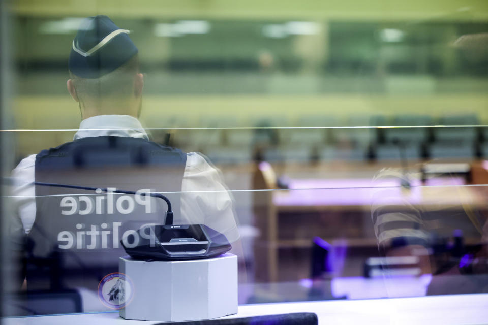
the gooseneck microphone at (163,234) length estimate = 0.48 meters
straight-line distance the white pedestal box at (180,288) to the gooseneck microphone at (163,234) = 0.12 meters
